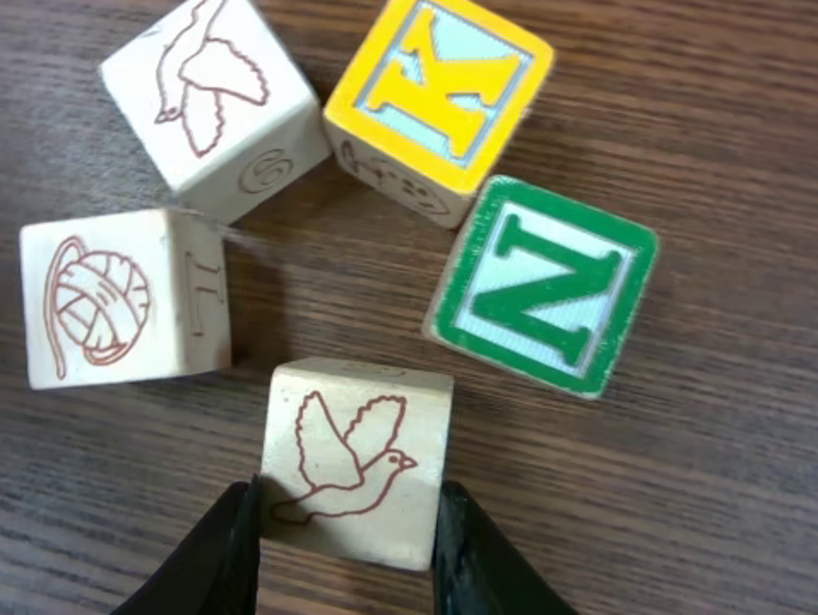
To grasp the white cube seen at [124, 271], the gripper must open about 38 millimetres.
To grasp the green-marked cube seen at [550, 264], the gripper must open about 30 millimetres.
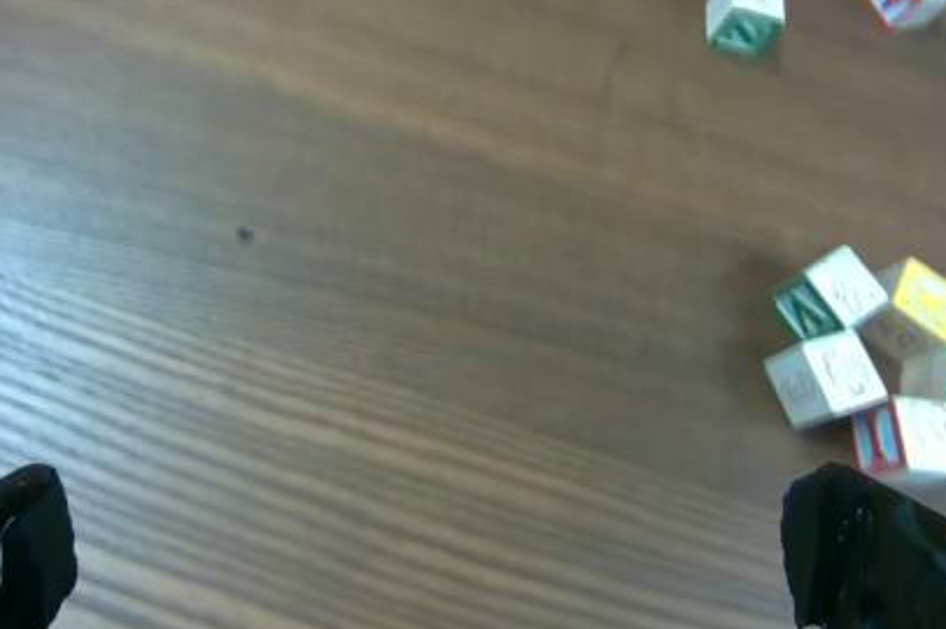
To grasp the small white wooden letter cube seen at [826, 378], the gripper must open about 40 millimetres.
